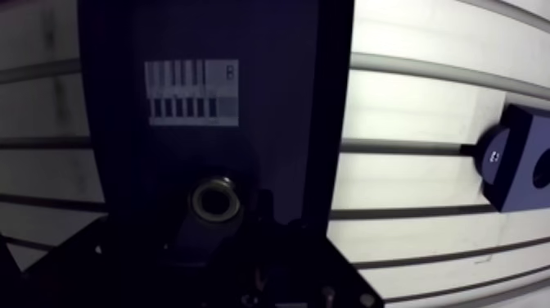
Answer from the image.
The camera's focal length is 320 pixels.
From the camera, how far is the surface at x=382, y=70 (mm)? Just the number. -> 166
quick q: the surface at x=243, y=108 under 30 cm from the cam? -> Yes.
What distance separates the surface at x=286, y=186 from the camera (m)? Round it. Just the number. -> 0.18
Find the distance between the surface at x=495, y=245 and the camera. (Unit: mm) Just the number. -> 228
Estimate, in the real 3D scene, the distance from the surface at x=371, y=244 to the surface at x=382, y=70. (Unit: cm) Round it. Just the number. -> 12
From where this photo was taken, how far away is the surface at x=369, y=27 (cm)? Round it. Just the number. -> 15
